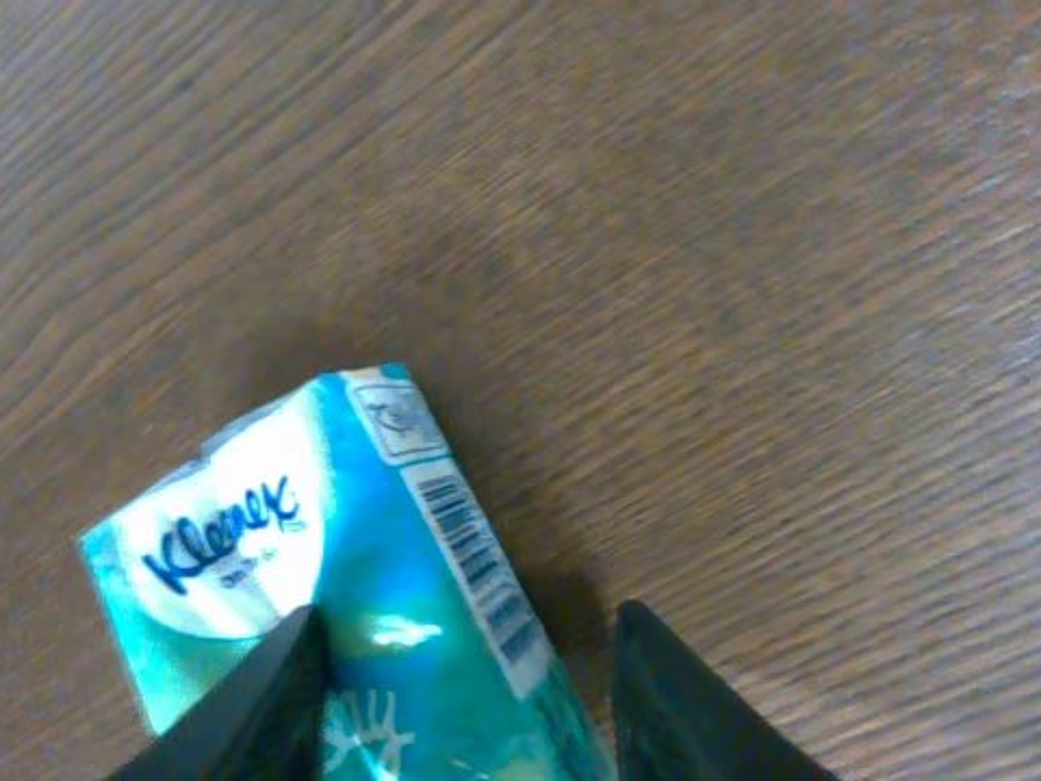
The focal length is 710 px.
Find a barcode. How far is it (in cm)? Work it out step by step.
Position in the image: (447, 506)
Edges: (427, 462), (539, 683)
Size in the image = sqrt((539 - 427)**2 + (683 - 462)**2) = 248 px
Physical size ~ 3.2 cm
Distance = focal length * physical size / size in the image = 710 * 3.2 / 248 = 9.2 cm
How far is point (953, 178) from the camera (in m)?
0.089
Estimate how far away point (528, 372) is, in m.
0.108
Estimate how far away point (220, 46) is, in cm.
12.9
